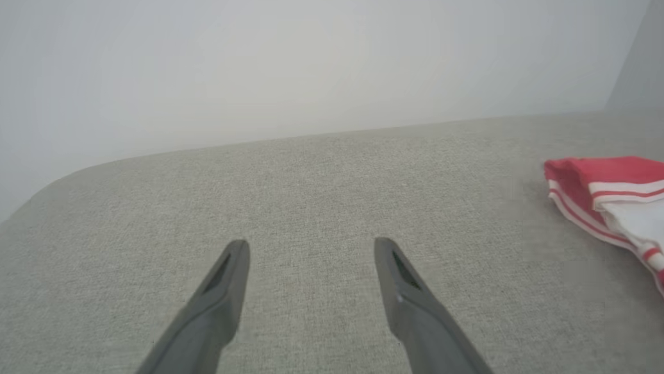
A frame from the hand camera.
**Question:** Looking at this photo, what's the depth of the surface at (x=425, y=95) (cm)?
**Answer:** 58.2 centimetres

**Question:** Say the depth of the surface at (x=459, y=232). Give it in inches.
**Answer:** 9.2 inches

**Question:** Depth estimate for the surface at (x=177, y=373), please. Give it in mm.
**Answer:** 58 millimetres

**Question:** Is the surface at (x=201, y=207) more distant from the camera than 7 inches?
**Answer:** yes

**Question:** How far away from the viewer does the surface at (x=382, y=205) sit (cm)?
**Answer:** 26.7 centimetres

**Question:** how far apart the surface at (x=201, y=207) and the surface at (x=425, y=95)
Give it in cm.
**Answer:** 45.2 centimetres

